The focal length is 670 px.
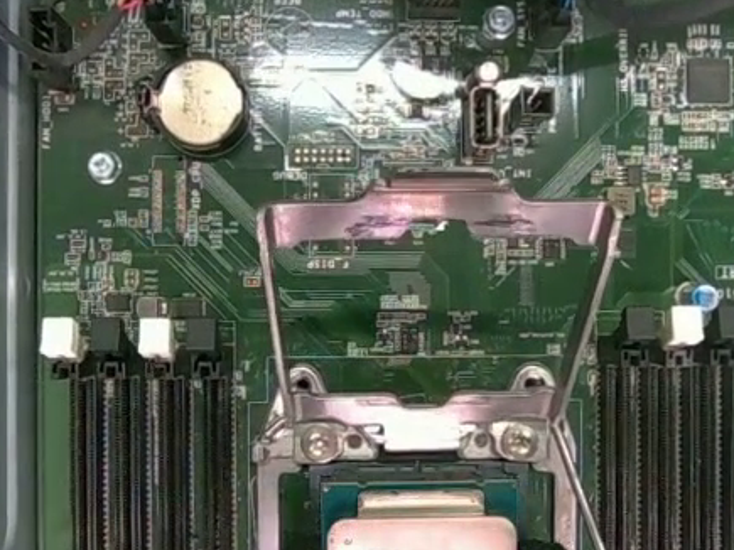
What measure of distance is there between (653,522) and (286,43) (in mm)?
146

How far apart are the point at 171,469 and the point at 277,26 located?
10.9 centimetres

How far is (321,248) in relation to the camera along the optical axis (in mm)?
161

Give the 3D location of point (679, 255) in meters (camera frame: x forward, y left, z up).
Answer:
(0.162, -0.077, 0.005)

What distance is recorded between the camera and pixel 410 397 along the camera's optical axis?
16.0cm

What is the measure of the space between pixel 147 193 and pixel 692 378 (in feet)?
0.452

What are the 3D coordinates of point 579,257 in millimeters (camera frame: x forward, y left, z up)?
(162, -52, 4)

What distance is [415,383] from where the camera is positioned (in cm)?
16.0

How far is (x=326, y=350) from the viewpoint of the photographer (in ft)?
0.526

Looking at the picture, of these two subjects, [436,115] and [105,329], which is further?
[436,115]

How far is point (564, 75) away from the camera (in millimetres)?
165

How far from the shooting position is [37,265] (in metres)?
0.161

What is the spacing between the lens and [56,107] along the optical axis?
164 millimetres

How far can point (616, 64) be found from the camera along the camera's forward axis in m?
0.165

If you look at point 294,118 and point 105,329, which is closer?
point 105,329

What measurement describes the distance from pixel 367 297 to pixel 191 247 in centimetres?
4.4

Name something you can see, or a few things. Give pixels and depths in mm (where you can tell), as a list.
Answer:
- green motherboard [351,115]: 164 mm
- load plate [437,218]
